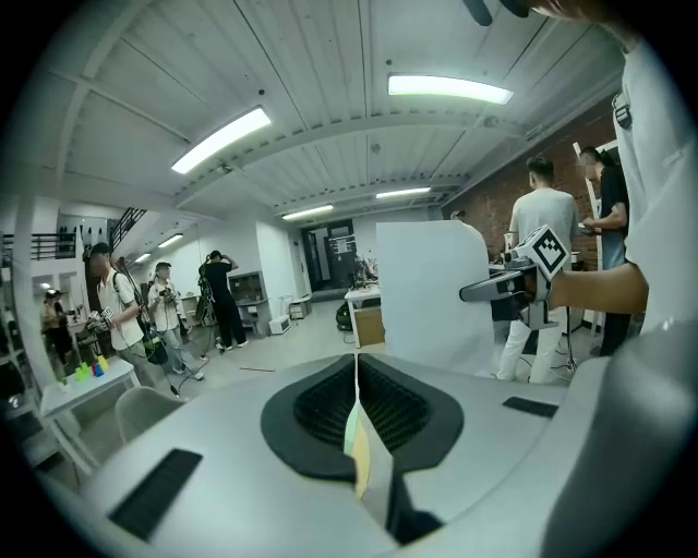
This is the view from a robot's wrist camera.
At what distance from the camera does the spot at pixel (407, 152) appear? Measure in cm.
235.0 centimetres.
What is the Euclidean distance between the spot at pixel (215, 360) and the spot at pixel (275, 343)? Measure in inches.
42.2 inches.
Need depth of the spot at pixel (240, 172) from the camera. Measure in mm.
1856 millimetres.
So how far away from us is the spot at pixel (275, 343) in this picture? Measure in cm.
267.3 centimetres.
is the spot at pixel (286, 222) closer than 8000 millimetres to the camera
Yes.
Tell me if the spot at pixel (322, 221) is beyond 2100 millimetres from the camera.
Yes.
